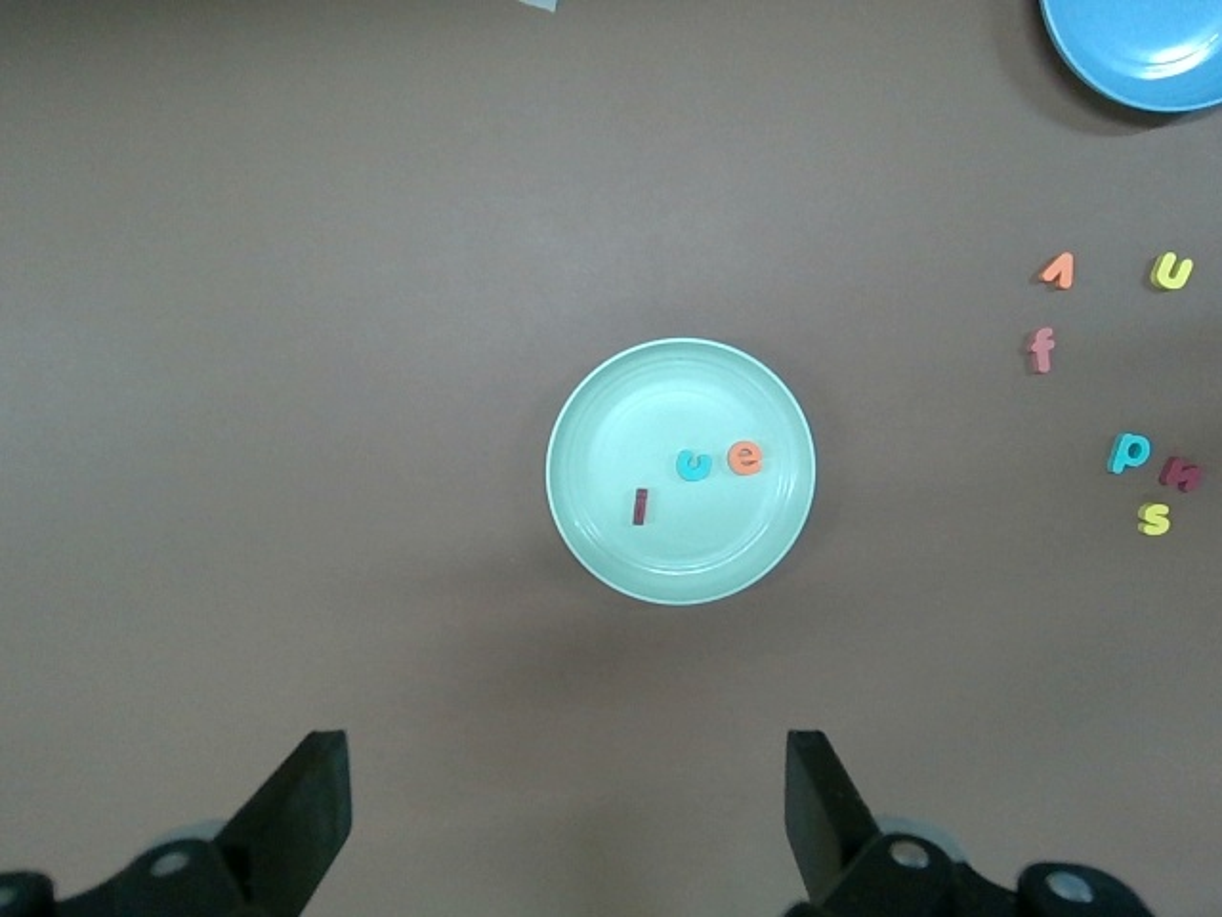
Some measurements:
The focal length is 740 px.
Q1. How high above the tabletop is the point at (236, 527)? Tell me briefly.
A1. It's 0.0 cm up.

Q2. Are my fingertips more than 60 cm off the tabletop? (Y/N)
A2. N

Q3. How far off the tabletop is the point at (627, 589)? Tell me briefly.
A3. It's 2.6 cm up.

